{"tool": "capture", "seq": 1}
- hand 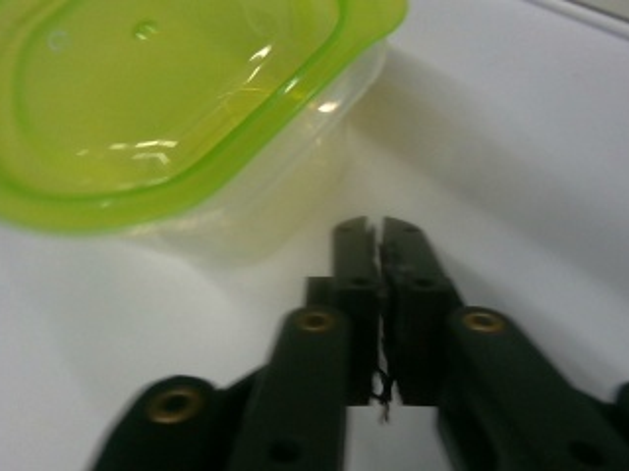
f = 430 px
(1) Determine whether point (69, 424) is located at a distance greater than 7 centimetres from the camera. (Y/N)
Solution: Y
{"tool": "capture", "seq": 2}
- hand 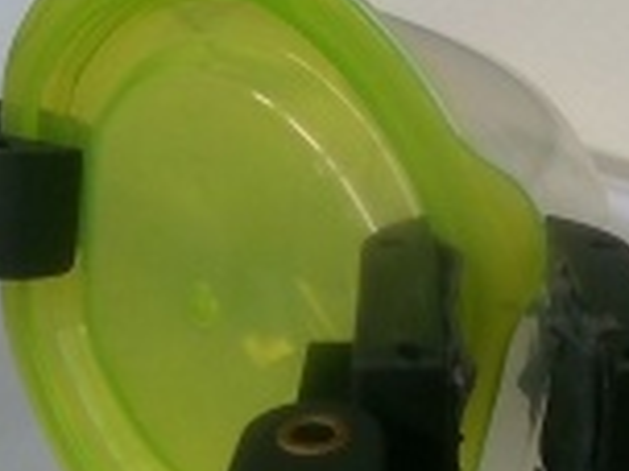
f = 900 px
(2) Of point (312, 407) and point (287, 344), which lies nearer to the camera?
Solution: Weighing point (312, 407) against point (287, 344) for camera distance, the nearer is point (312, 407).
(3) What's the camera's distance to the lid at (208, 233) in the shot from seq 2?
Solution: The lid at (208, 233) in the shot from seq 2 sits 14.1 centimetres from the camera.
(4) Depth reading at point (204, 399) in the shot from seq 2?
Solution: The z-distance from the camera to point (204, 399) in the shot from seq 2 is 15.4 centimetres.
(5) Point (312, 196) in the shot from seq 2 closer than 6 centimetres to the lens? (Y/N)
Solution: N
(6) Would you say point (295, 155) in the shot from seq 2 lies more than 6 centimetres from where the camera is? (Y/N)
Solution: Y
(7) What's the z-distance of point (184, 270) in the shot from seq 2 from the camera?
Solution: Point (184, 270) in the shot from seq 2 appears at a camera distance of 14.7 centimetres.
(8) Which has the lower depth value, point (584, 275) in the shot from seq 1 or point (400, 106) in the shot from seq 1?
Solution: Depth-wise, of point (584, 275) in the shot from seq 1 and point (400, 106) in the shot from seq 1, the nearer is point (584, 275) in the shot from seq 1.
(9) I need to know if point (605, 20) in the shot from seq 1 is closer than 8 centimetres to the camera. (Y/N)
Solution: N
